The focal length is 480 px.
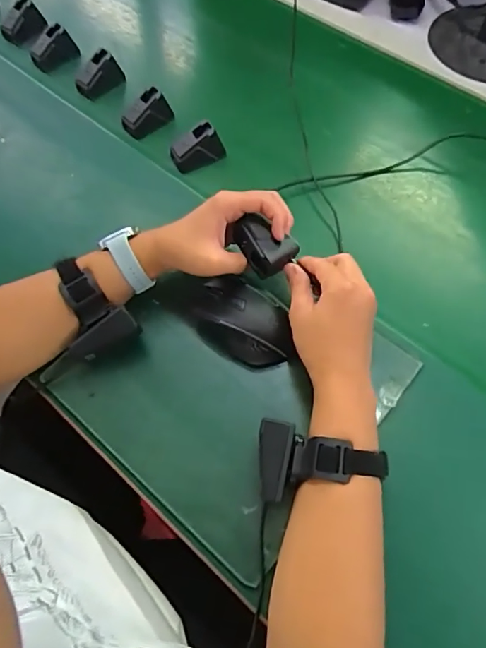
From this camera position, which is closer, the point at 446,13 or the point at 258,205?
the point at 258,205

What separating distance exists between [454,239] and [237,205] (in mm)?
289

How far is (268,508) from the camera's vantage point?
0.45 metres

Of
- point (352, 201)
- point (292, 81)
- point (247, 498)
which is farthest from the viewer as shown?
point (292, 81)

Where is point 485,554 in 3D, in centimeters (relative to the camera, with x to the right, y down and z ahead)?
(22.1, 21.0, 44.0)

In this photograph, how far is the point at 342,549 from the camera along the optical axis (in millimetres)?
390

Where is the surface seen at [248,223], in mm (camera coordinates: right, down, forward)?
(5, -102, 487)

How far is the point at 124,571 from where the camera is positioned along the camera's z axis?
1.569 feet

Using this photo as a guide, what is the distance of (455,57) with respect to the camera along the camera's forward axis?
71.8cm

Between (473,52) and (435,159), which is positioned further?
(473,52)

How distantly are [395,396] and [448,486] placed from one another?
0.10 metres

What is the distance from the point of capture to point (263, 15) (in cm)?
83.1

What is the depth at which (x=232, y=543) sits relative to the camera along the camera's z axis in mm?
436

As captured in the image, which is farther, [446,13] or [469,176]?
[446,13]

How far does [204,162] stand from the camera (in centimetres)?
64.8

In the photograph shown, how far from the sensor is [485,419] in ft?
1.59

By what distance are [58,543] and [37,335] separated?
202mm

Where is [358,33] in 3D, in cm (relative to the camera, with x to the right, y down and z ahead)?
(18.9, -47.7, 79.1)

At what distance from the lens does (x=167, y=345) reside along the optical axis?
1.743 feet

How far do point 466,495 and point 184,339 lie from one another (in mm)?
323

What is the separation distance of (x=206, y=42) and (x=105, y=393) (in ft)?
2.12

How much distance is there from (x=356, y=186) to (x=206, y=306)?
0.919ft

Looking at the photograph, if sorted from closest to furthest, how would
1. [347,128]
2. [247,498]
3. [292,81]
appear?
[247,498], [347,128], [292,81]
